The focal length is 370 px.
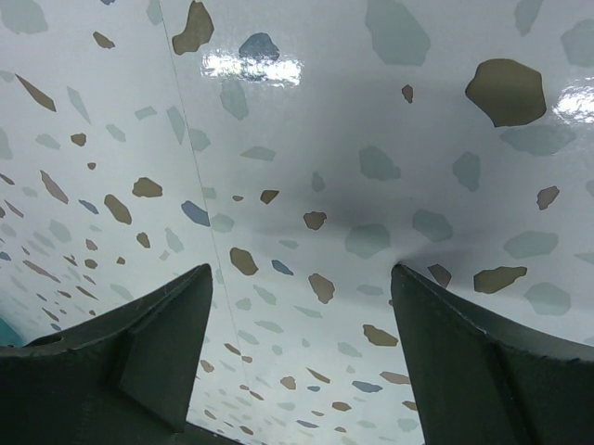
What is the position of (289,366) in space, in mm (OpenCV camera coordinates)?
(-10, 90, 238)

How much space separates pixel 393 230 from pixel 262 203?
53 mm

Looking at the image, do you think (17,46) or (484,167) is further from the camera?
(17,46)

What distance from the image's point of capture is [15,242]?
254mm

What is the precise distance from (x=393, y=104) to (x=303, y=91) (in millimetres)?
28

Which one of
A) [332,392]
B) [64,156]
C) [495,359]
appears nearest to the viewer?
[495,359]

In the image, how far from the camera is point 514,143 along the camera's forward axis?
0.10 m

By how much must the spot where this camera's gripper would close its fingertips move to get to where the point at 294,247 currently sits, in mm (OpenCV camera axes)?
(-3, -10, 11)

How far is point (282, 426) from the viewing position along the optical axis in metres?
0.32

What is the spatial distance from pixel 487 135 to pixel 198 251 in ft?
0.46

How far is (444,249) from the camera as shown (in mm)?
135

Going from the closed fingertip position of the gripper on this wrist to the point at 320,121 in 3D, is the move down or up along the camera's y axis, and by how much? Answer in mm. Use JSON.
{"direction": "up", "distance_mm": 52}

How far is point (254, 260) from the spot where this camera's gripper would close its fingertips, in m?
0.04

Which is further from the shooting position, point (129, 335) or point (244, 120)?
point (244, 120)

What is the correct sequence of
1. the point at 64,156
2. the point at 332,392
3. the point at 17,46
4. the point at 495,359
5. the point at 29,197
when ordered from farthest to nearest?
the point at 332,392 > the point at 29,197 > the point at 64,156 > the point at 17,46 > the point at 495,359

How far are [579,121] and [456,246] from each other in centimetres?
5.4

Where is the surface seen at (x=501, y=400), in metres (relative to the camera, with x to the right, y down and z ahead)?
(0.036, 0.031, 0.066)

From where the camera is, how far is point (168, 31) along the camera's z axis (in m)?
0.11

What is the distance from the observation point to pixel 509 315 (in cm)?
14.5

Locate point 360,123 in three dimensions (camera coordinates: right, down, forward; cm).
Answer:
(1.7, -3.2, 11.3)

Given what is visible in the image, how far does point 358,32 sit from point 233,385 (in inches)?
10.78

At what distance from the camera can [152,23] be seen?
11.4 cm

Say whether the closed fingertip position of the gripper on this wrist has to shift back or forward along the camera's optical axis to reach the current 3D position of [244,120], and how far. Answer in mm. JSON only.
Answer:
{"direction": "back", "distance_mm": 23}

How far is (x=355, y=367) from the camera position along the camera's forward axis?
0.21 metres

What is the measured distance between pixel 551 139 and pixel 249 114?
9.1 cm

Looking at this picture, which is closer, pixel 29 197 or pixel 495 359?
pixel 495 359

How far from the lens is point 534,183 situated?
10.8cm
